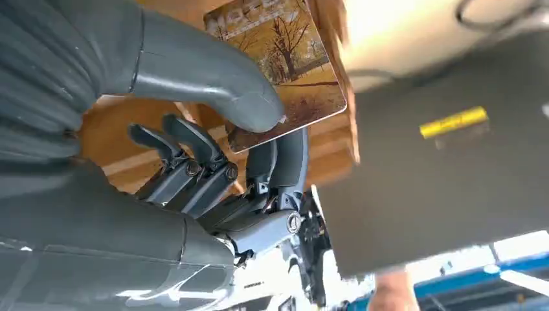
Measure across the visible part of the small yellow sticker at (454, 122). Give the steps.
True size: about 8.0 cm
Endpoints: (421, 133), (485, 112)
Size in the image = sqrt((485 - 421)^2 + (133 - 112)^2) = 67 px
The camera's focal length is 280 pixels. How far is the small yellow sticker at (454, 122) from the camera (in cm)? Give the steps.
Depth = focal length * true size / size in the image = 280 * 8.0 / 67 = 33.4 cm
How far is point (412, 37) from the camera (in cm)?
34.2
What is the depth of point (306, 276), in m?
2.037
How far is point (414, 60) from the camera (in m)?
0.394
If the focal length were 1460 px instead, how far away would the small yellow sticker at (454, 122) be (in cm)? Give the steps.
Depth = focal length * true size / size in the image = 1460 * 8.0 / 67 = 174.3 cm
